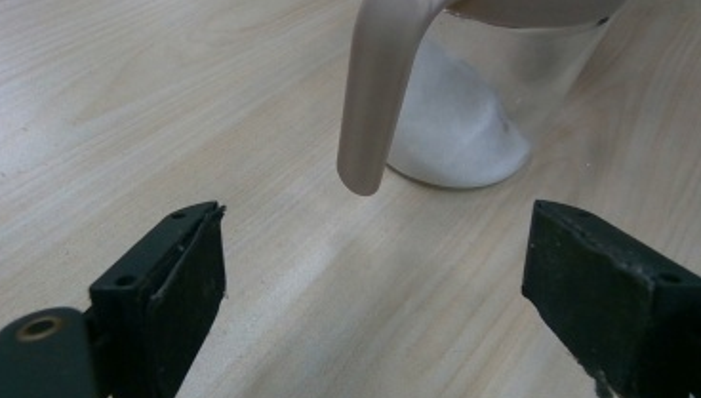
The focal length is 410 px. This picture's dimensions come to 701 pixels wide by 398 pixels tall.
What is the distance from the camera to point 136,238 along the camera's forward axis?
0.489 feet

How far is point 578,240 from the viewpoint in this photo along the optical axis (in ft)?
0.260

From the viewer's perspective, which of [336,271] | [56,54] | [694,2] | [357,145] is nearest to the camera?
[357,145]

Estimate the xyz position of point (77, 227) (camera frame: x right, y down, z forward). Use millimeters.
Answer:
(-101, 11, 150)

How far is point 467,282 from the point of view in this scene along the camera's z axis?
5.90 inches

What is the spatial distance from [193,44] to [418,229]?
158mm

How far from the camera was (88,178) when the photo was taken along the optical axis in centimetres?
16.3

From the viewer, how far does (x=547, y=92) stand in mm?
146

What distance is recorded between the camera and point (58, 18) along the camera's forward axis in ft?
0.740

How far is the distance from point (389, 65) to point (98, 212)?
0.403 ft

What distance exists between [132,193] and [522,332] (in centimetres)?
15.3

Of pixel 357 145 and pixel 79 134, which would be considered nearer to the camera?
pixel 357 145

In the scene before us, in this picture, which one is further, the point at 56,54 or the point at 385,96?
the point at 56,54

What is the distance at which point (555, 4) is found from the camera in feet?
0.352

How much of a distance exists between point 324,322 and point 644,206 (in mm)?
146

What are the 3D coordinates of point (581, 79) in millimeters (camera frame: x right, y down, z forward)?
(128, -66, 229)

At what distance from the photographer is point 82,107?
18.6 centimetres

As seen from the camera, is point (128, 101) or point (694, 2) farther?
point (694, 2)

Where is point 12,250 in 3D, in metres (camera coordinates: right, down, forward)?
(-0.119, 0.018, 0.142)

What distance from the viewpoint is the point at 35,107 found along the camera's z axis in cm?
18.3

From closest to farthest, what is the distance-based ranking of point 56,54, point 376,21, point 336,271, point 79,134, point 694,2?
point 376,21
point 336,271
point 79,134
point 56,54
point 694,2

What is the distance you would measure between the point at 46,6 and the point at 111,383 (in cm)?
25.6
